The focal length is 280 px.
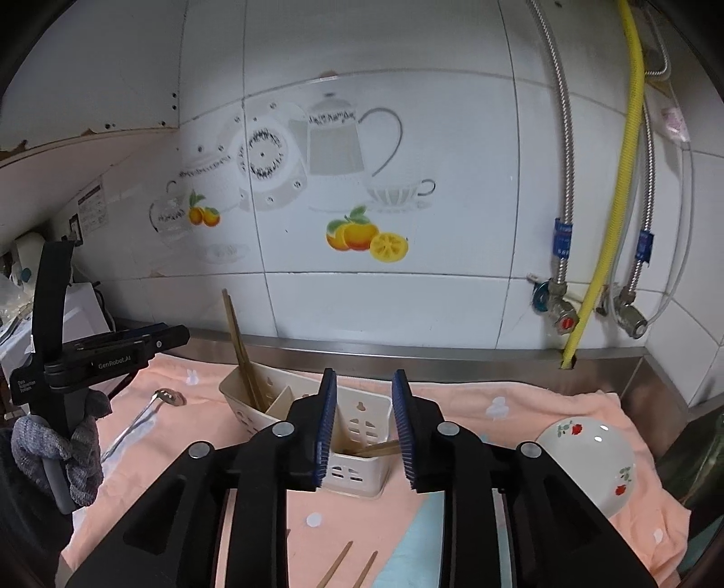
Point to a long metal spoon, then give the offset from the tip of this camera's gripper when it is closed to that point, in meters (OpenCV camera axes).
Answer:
(169, 395), offset (-0.360, 0.129, 0.284)

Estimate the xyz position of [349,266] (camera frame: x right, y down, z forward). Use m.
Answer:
(-0.015, -0.053, 0.351)

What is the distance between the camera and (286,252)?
0.358m

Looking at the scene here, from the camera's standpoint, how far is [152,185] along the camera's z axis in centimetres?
33.9

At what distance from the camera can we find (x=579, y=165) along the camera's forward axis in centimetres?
22.2

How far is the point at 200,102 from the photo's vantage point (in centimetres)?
26.5

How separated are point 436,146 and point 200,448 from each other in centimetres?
32.1

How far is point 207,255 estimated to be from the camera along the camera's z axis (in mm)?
385

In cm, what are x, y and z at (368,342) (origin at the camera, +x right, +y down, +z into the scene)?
(1.1, 5.0, 40.2)

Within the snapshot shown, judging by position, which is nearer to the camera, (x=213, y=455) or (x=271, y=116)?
(x=213, y=455)

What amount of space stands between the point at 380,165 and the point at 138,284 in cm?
53.5

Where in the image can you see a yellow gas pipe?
(620, 181)

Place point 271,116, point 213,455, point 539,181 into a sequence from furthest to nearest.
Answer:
1. point 271,116
2. point 539,181
3. point 213,455

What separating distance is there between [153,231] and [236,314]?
226mm

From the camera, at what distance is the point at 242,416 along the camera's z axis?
292 mm

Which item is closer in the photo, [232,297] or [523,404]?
[523,404]

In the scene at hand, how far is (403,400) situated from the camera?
97mm

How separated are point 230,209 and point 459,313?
34.3 cm

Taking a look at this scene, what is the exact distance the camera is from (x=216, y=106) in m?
0.268
